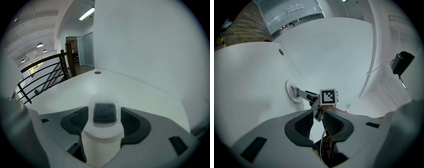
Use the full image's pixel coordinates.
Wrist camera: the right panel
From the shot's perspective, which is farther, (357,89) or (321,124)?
(357,89)

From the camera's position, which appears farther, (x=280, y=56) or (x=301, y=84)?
(x=301, y=84)

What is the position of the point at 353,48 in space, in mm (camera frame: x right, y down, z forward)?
(458, -476, 505)

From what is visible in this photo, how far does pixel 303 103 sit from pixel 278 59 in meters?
0.353

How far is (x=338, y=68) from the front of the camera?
0.647 metres

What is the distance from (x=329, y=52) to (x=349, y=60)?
0.333m

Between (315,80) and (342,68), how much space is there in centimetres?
42.1

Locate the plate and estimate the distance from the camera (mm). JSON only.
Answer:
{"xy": [288, 89], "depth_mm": 251}

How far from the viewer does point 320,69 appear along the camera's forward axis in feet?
1.967

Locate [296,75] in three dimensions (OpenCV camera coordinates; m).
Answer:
(-0.214, -0.076, 0.446)

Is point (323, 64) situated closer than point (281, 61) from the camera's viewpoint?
No

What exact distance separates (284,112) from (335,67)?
67.3cm

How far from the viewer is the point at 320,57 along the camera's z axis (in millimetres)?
507

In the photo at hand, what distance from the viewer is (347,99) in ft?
4.783

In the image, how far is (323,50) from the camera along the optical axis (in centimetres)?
47.2

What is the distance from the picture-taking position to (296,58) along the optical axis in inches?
17.80

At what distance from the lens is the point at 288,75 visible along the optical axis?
0.316 metres

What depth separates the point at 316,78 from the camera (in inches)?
26.26
